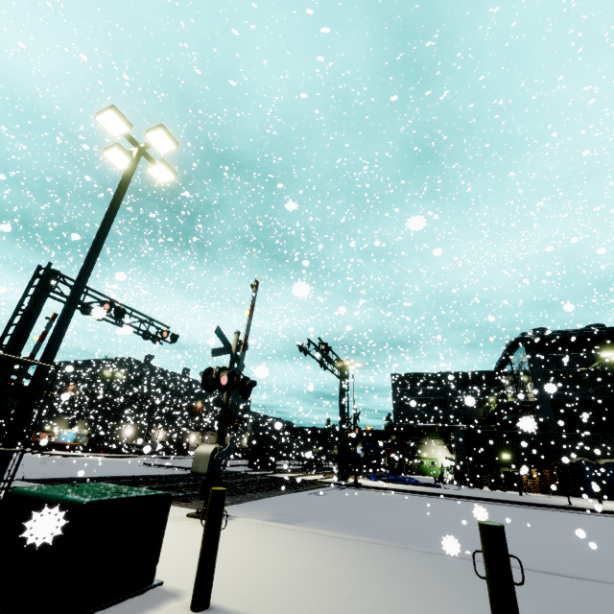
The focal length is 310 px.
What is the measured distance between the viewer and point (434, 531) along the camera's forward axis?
950 centimetres

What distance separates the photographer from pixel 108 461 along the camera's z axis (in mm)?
30328

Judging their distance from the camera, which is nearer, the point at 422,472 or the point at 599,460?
the point at 599,460

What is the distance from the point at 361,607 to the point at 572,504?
2230 cm

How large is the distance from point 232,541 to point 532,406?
1418 inches

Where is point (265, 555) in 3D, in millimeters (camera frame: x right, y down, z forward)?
(-723, 4314, 5320)

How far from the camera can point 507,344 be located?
3362cm

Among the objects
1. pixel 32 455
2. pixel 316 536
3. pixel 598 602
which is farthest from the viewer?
pixel 32 455

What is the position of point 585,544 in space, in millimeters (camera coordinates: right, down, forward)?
(8404, 7160, 9258)

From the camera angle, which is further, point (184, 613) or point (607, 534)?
point (607, 534)

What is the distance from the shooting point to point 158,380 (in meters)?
58.8

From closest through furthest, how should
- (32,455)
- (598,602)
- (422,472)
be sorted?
(598,602) → (32,455) → (422,472)

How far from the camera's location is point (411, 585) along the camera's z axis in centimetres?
449

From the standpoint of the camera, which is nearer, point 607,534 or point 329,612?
point 329,612

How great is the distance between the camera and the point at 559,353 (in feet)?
103

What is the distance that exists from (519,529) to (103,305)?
20699 millimetres

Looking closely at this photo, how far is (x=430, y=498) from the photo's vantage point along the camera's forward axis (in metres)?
18.5

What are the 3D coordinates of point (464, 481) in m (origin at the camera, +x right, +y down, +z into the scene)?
(15.22, 16.79, 29.61)

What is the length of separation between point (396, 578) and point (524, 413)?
39.4 meters

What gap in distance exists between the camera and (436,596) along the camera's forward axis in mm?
4188

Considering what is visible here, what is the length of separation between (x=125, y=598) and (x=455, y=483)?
61.8ft

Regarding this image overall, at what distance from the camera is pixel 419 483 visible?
23.5m

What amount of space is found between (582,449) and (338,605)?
35.4 meters
